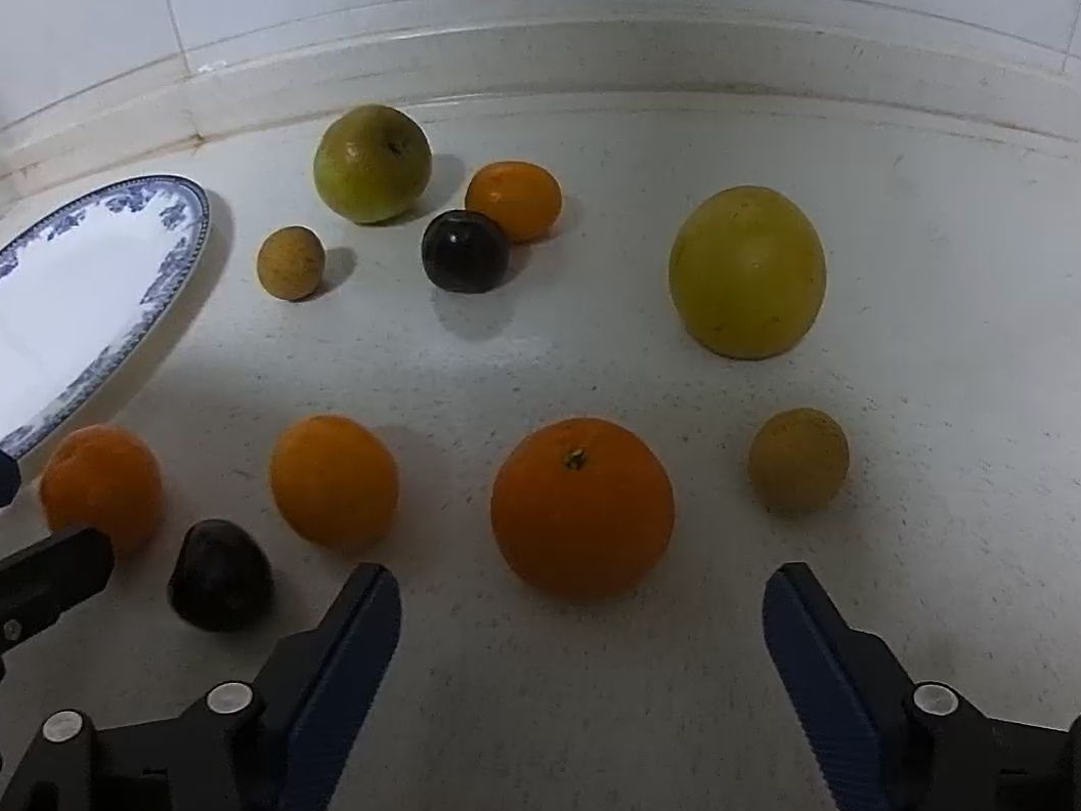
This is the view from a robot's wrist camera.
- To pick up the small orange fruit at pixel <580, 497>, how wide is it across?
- 39 millimeters
